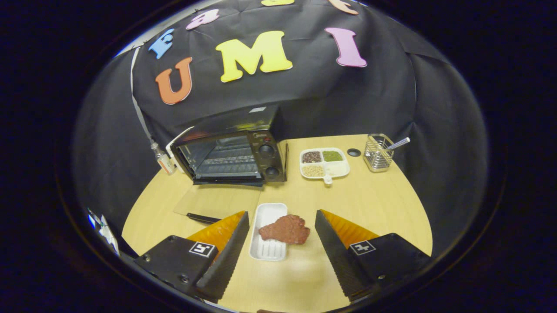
camera-to-white tray at (x=266, y=217) distance - 0.301 m
camera-to-white divided dish at (x=324, y=164) distance - 0.430 m
measured depth of the desk at (x=374, y=204) - 0.290 m
distance from camera to the small black disc at (x=353, y=152) - 0.480 m
the small bottle at (x=164, y=160) or the spot at pixel (x=226, y=135) farther away - the small bottle at (x=164, y=160)
depth at the toaster oven at (x=233, y=152) - 0.528 m
